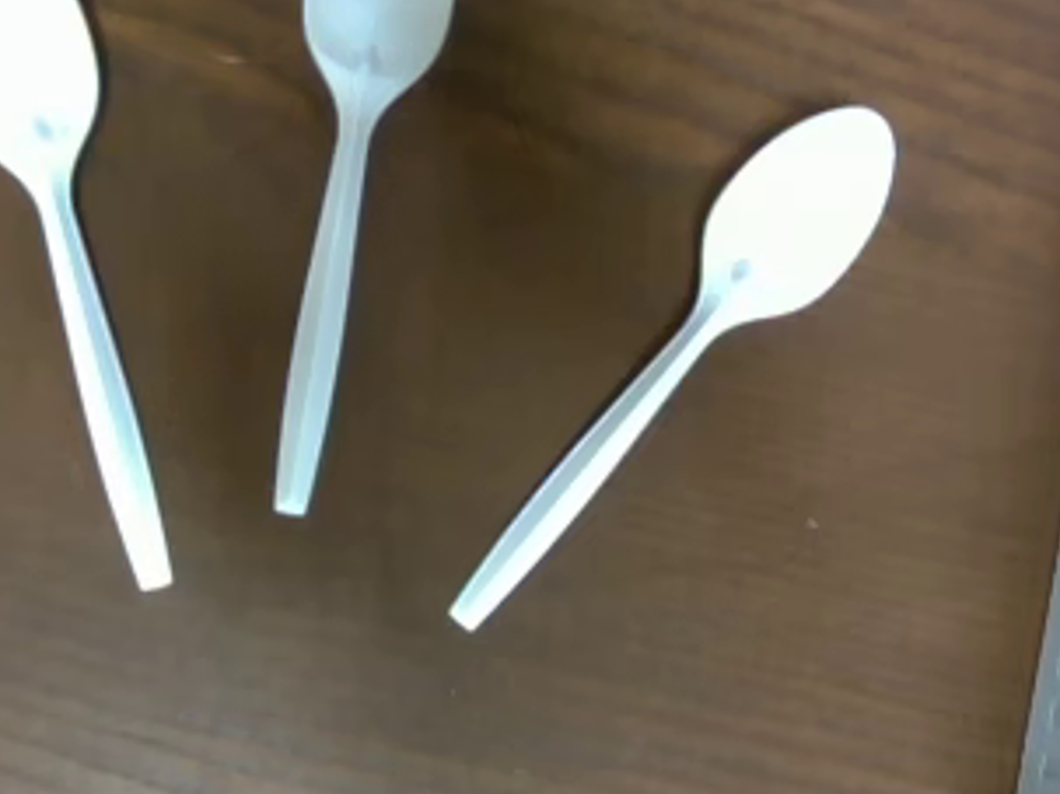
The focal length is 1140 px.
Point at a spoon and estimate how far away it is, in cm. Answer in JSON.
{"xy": [795, 215], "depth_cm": 29.5}
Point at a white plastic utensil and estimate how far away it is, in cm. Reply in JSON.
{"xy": [397, 36], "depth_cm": 28.9}
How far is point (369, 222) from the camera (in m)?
0.293
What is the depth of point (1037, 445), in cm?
30.7
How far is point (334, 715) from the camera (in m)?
0.285
